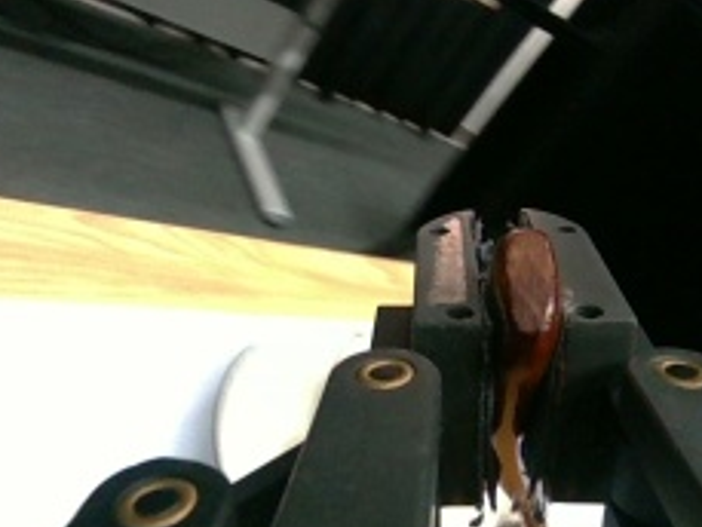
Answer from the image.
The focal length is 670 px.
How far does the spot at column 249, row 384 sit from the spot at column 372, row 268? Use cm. Approximately 25.4 cm.
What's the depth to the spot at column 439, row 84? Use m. It's about 2.657 m away.
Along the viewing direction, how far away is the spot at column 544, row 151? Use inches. Depth: 57.9 in.
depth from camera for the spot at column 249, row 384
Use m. 0.327 m or so.
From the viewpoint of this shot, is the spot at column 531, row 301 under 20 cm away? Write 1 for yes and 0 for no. 1
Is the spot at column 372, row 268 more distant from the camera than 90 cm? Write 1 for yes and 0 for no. 0
